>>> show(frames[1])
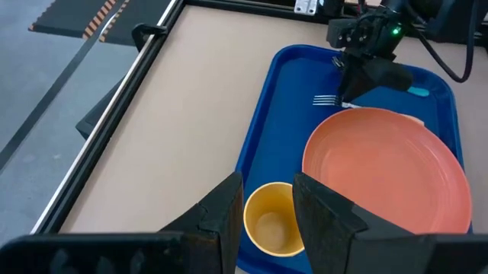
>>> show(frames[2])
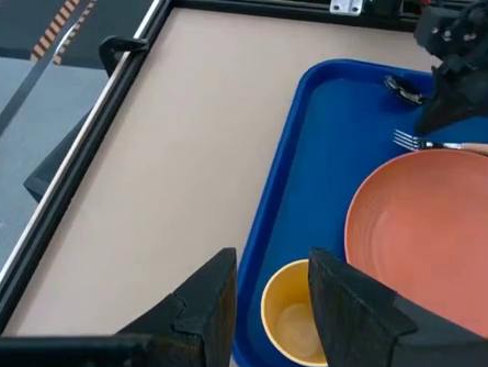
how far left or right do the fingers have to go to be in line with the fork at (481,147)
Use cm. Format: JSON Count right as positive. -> {"right_cm": 28.7}
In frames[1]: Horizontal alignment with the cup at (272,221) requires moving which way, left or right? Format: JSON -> {"value": "right"}
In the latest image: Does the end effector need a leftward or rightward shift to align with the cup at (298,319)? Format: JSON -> {"value": "right"}
